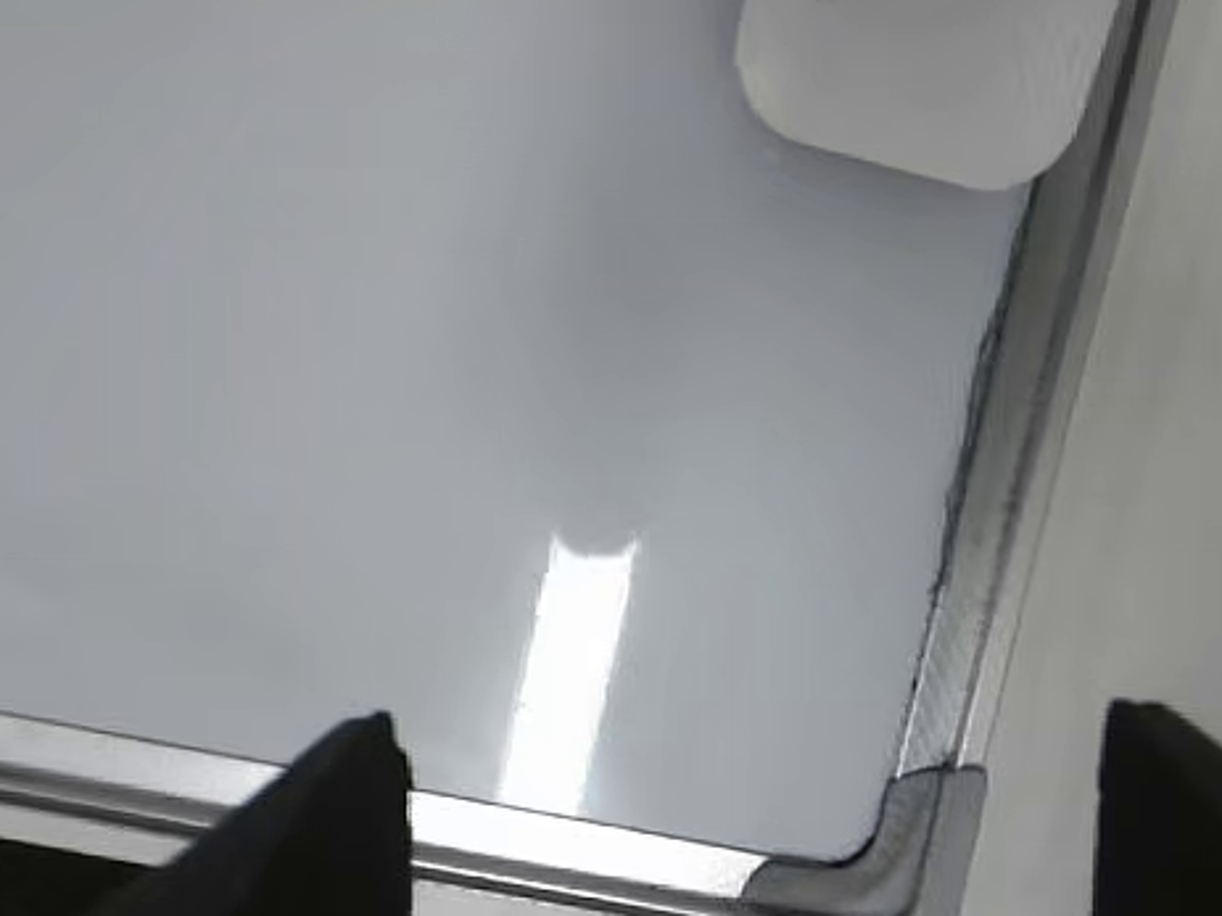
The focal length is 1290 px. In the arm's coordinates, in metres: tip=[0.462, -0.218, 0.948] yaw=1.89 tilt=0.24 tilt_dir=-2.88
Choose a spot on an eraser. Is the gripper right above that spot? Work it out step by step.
Eraser: at (927, 59)
Where the gripper would land: (728, 522)
Gap right in the picture ≈ 0.037 m
Gap up in the picture ≈ 0.087 m
Picture right, in the arm's axes = (cos(yaw), sin(yaw)) = (cos(1.89), sin(1.89)) = (-0.314, 0.949)
Picture up, in the arm's axes = (-sin(yaw), cos(yaw)) = (-0.949, -0.314)
Move = gap right × picture right + gap up × picture up = 0.037 × (-0.314, 0.949) + 0.087 × (-0.949, -0.314) = (-0.094, 0.008) m
Target = tip + move = (0.462, -0.218) + (-0.094, 0.008) = (0.368, -0.210) m
Length of the move = √((-0.094)² + 0.008²) = 0.094 m
Lined up (within 0.02 m)? 0.094 ≥ 0.02, so no
